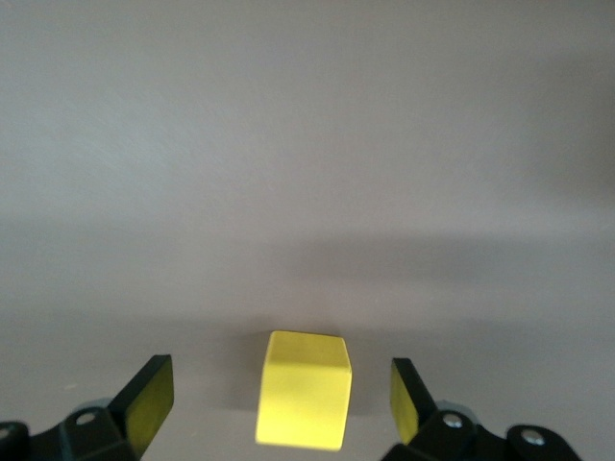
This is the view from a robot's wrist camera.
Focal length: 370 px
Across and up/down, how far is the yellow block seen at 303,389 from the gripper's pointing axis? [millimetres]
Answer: It's 7 millimetres to the right and 35 millimetres down in the gripper's frame.
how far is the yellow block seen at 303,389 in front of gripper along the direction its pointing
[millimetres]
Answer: Roughly 43 millimetres ahead of the tips.
